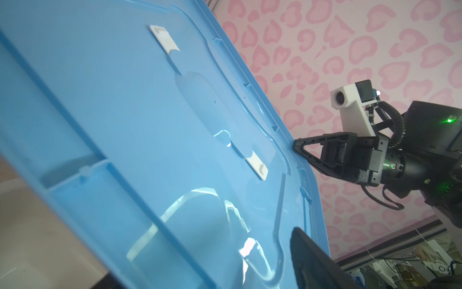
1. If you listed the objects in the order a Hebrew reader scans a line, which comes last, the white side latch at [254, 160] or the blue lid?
the blue lid
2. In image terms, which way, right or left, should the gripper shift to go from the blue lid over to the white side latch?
right
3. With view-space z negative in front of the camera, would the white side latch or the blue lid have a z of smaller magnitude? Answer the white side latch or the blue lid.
the blue lid
